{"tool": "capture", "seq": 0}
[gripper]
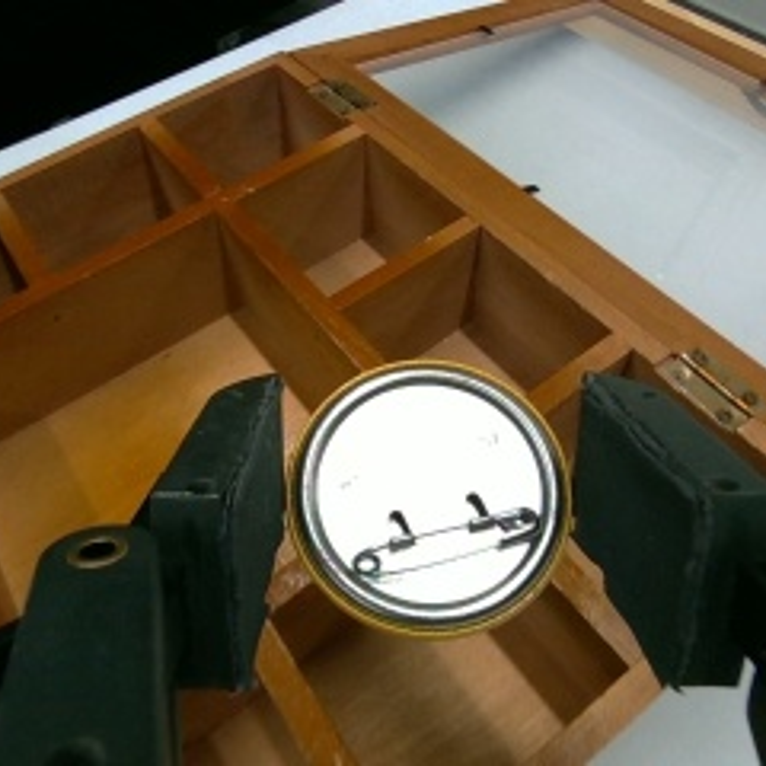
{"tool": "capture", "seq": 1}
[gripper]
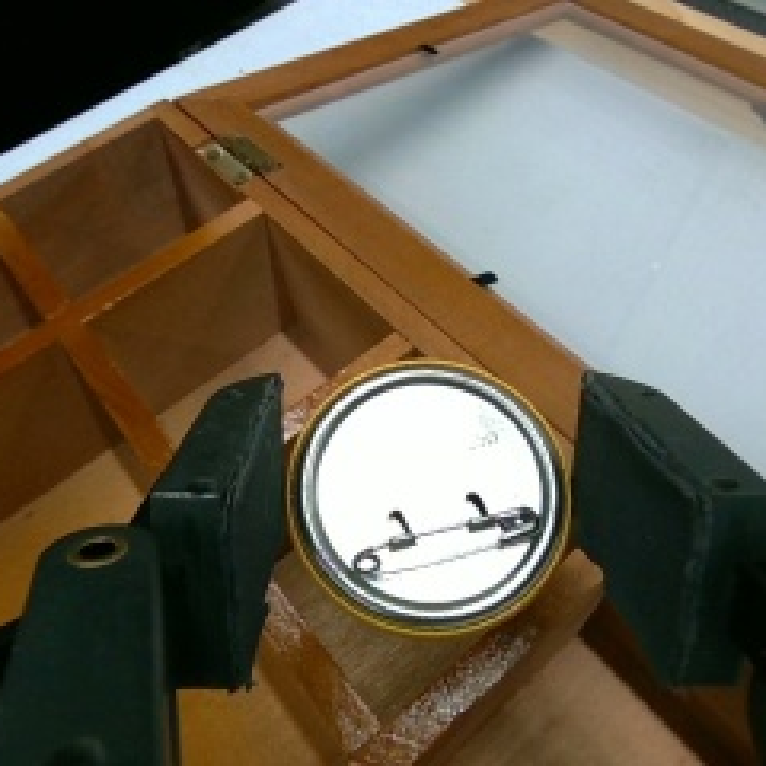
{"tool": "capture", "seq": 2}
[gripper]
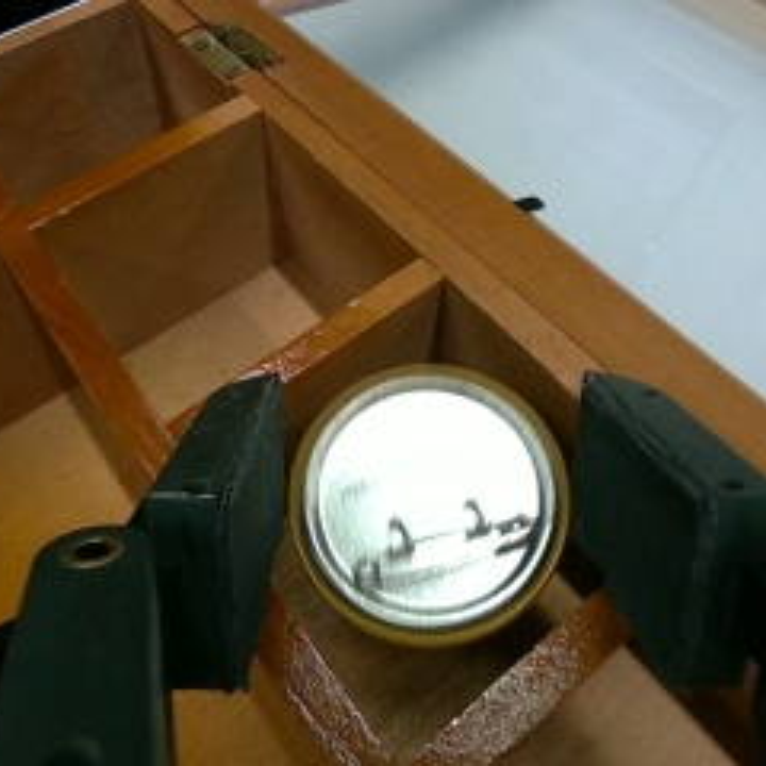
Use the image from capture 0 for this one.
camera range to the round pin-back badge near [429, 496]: 90 mm
